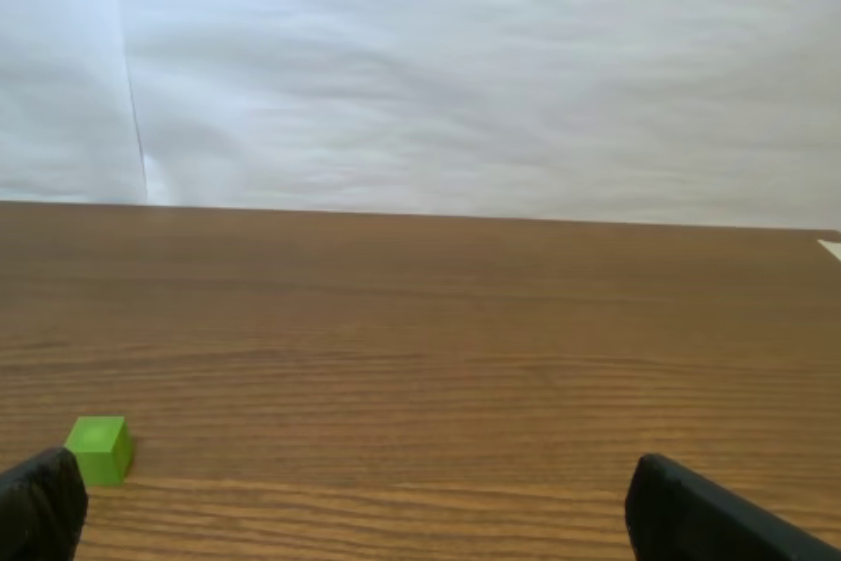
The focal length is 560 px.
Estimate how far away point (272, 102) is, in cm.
56.9
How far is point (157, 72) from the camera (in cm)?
55.5
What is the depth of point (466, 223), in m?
0.619
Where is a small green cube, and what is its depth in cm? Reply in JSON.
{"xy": [101, 442], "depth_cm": 29.9}
